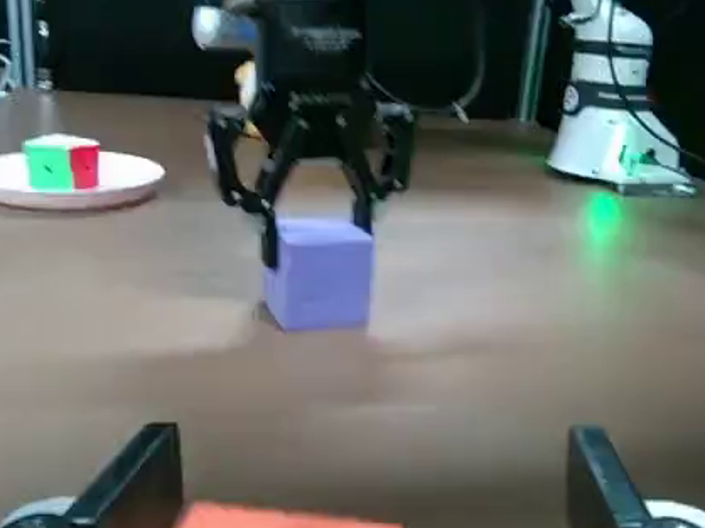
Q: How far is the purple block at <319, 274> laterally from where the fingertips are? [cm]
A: Left by 5.5 cm.
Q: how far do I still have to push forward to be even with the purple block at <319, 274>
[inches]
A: 10.2 in.
